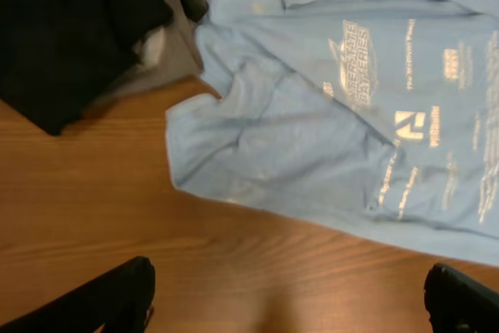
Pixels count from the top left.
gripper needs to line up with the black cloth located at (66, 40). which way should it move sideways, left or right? left
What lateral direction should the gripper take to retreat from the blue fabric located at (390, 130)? left
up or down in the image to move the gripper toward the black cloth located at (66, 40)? up
